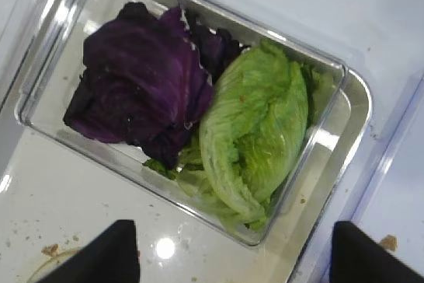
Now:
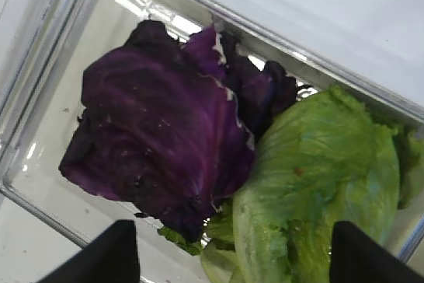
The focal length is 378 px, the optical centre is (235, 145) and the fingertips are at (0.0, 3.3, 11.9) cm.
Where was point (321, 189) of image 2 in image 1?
[258, 109]
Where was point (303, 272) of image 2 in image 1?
[250, 174]
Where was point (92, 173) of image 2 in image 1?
[90, 123]
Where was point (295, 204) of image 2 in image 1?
[242, 123]
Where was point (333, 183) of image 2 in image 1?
[266, 104]
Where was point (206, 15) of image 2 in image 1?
out of view
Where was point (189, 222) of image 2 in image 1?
[167, 153]
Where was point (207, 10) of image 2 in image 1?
out of view
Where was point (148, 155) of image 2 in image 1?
[137, 93]
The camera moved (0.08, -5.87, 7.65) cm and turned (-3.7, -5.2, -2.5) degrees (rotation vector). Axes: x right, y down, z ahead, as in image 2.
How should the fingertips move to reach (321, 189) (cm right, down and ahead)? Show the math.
In image 1: (258, 109)
Lens distortion: small
Without the rotation = (258, 109) rotated by (3.7, 5.2, 2.5) degrees = (295, 86)
Parallax in y = 86 - 189 = -103 px
Pixels from centre = 86 - 145 = -59 px
Depth = (focal length * move down - pixels from centre * move ahead) / parallax = (378 * (-5.87) - (-59) * 7.65) / (-103) = (-2218.86 - (-451.35)) / (-103) = -1767.51 / (-103) = 17.2 cm
Right of the camera = (x - centre x) * depth / focal length = (321 - 235) * 17.2 / 378 = 3.9 cm
Down from the camera = (y - centre y) * depth / focal length = (189 - 145) * 17.2 / 378 = 2.0 cm
From the fingertips = (right, down, depth) - fingertips = (3.9, 2.0, 17.2) - (0.0, 3.3, 11.9) = (3.9, -1.3, 5.3) cm
Between the fingers? no
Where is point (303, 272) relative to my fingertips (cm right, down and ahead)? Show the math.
In image 1: (250, 174)
Lens distortion: small
Without the rotation = (250, 174) rotated by (3.7, 5.2, 2.5) degrees = (284, 151)
Parallax in y = 151 - 272 = -121 px
Pixels from centre = 151 - 145 = 6 px
Depth = (focal length * move down - pixels from centre * move ahead) / parallax = (378 * (-5.87) - 6 * 7.65) / (-121) = (-2218.86 - 45.9) / (-121) = -2264.76 / (-121) = 18.7 cm
Right of the camera = (x - centre x) * depth / focal length = (303 - 235) * 18.7 / 378 = 3.4 cm
Down from the camera = (y - centre y) * depth / focal length = (272 - 145) * 18.7 / 378 = 6.3 cm
From the fingertips = (right, down, depth) - fingertips = (3.4, 6.3, 18.7) - (0.0, 3.3, 11.9) = (3.4, 3.0, 6.8) cm
Between the fingers? no
